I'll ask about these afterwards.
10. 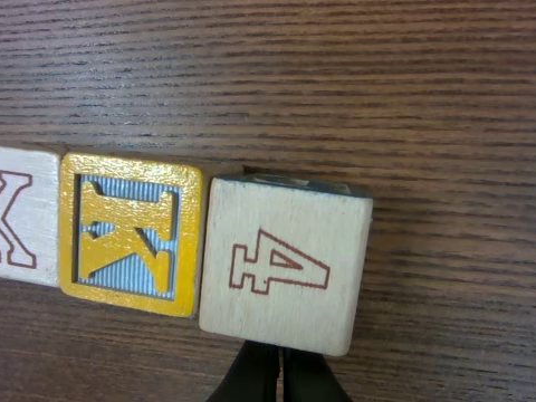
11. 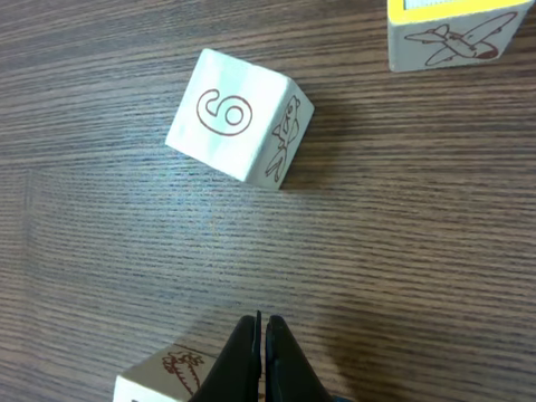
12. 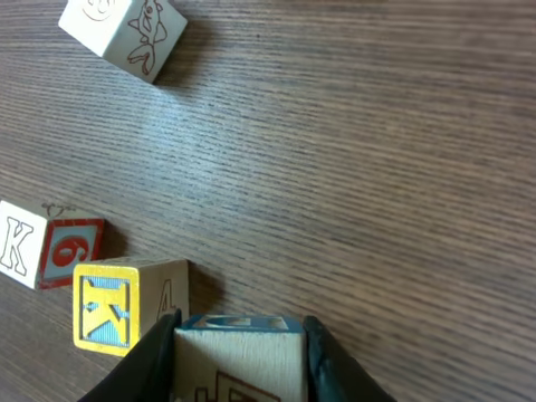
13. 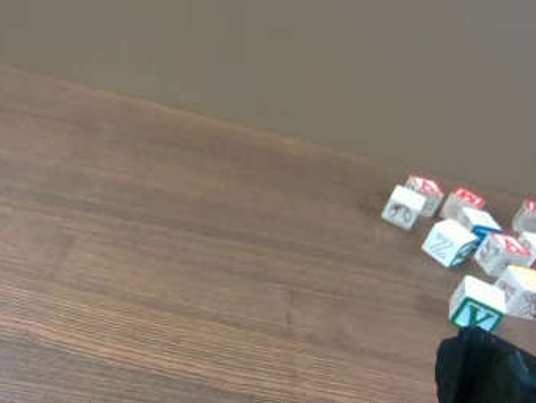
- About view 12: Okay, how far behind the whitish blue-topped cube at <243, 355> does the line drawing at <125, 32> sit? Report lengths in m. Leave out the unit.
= 0.046
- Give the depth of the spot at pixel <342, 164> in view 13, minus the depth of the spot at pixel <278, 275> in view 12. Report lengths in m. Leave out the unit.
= 0.481
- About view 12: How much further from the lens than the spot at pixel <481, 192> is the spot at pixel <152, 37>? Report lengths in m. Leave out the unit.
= 0.025
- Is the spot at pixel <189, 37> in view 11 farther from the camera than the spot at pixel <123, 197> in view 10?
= Yes
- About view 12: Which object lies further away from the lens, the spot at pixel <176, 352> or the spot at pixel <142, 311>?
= spot at pixel <142, 311>
